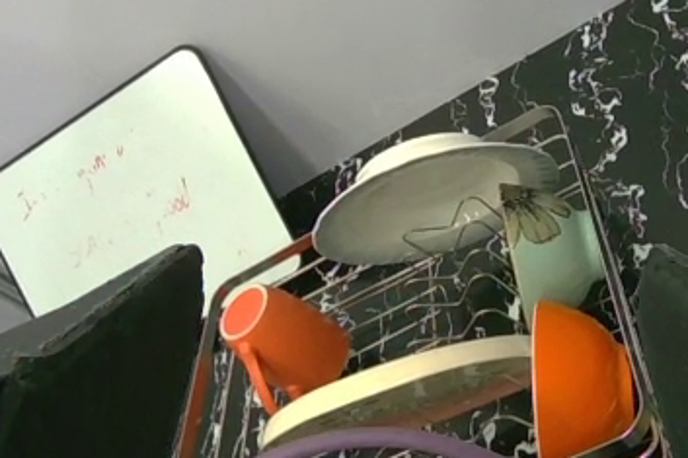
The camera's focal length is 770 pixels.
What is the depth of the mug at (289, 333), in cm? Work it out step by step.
Physical size ≈ 8.8 cm
Edges: (241, 362), (324, 313)
Size in pixels = √((324 - 241)² + (362 - 313)²) = 96 px
Distance from the camera = focal length × physical size / size in pixels = 770 × 8.8 / 96 = 70.6 cm
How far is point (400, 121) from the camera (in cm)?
97.6
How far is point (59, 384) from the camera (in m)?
0.092
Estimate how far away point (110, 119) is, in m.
0.927
